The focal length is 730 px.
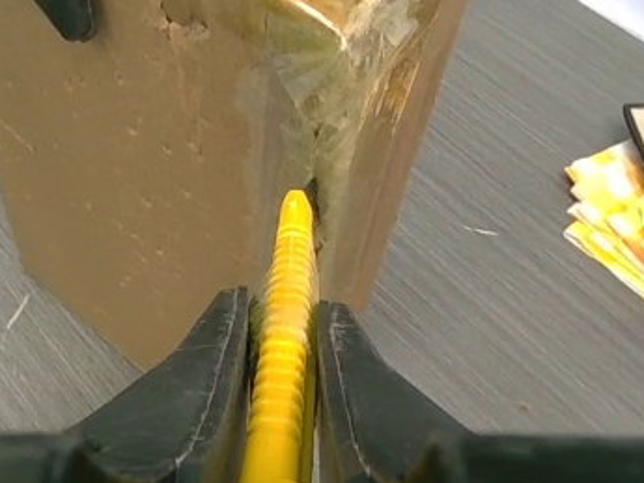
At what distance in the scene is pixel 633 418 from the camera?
419 mm

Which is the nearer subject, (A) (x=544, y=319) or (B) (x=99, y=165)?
(B) (x=99, y=165)

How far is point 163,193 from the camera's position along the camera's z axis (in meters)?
0.248

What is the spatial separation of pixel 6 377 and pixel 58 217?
101 mm

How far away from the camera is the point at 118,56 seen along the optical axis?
21.2 centimetres

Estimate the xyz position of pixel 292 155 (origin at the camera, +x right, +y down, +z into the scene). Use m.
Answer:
(-0.008, -0.022, 0.188)

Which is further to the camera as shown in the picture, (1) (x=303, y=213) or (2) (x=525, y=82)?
(2) (x=525, y=82)

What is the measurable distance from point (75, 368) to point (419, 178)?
0.871 feet

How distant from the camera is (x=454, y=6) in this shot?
19.3 cm

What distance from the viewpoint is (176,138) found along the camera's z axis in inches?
8.71

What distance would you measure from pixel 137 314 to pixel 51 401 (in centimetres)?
7.4

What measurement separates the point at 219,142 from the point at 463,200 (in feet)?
1.080

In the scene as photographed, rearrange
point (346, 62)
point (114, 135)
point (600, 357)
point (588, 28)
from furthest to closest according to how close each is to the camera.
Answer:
point (588, 28), point (600, 357), point (114, 135), point (346, 62)

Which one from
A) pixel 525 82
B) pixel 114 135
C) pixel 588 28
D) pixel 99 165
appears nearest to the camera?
pixel 114 135

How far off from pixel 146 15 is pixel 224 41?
0.093 feet

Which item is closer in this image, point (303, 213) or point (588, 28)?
point (303, 213)

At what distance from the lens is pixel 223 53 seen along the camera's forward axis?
0.595 ft

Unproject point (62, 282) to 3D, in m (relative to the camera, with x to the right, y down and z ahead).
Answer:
(-0.136, 0.021, 0.378)

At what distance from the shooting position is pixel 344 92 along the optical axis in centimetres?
16.7

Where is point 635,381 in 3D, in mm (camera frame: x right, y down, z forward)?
(184, 82, 436)

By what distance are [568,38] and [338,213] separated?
55.1cm

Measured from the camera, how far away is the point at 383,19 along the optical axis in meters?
0.163

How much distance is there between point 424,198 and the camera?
0.505 metres
